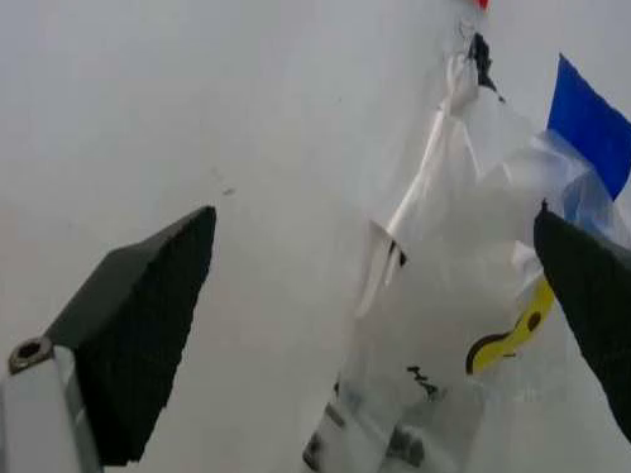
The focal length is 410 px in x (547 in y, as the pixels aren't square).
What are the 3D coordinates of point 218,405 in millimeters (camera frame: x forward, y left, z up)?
(511, 117, -154)

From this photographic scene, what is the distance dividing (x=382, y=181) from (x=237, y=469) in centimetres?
32.7

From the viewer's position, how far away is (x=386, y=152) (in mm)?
491

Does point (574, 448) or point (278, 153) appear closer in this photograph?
point (278, 153)

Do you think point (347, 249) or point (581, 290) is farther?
point (347, 249)

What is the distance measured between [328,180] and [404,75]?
0.428ft

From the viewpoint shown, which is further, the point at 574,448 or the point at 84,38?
the point at 574,448

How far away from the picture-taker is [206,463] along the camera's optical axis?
52.1 cm

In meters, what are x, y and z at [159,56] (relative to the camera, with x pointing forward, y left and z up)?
(0.439, 0.164, 0.143)

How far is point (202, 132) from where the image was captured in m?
0.457

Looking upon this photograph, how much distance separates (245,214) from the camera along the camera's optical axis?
18.84 inches

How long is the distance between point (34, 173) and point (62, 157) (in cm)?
3.1

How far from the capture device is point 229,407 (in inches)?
20.21

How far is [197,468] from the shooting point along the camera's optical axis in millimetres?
520

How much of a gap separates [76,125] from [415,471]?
0.515m

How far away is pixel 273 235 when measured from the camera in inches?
19.18

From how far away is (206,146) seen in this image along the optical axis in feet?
1.510

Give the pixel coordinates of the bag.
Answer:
(468,297)
